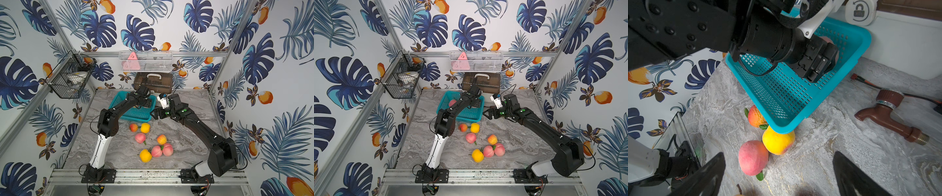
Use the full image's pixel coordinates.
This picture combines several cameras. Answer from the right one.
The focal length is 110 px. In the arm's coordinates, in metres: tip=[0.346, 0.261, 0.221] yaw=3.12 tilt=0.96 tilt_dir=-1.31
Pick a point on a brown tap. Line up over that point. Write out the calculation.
Brown tap: at (888, 115)
Spot straight below the gripper: (812, 153)
Offset right in the picture ≈ 0.161 m
Offset up in the picture ≈ 0.066 m
Picture right, in the arm's axes = (cos(yaw), sin(yaw)) = (cos(3.12), sin(3.12)) = (-1.000, 0.022)
Picture up, in the arm's axes = (-sin(yaw), cos(yaw)) = (-0.022, -1.000)
Move = offset right × picture right + offset up × picture up = 0.161 × (-1.000, 0.022) + 0.066 × (-0.022, -1.000) = (-0.162, -0.062) m
Goal = tip + move = (0.346, 0.261) + (-0.162, -0.062) = (0.184, 0.199) m
Length of the move = √((-0.162)² + (-0.062)²) = 0.173 m
Lined up before the move (within 0.02 m)? 0.173 ≥ 0.02, so no
